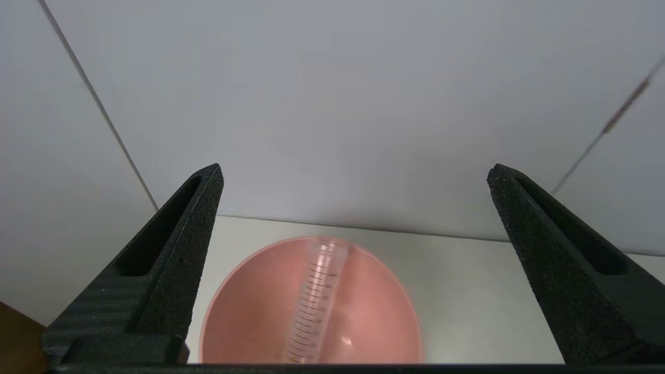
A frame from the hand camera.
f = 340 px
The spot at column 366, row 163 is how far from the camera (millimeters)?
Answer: ~299 mm
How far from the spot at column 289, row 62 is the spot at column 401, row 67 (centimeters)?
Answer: ~7.6 cm
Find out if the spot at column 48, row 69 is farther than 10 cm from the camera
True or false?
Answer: true
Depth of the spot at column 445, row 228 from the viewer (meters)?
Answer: ~0.368 m
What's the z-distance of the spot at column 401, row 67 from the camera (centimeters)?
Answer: ~22.7 cm
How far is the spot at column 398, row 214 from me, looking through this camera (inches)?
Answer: ~13.9 in
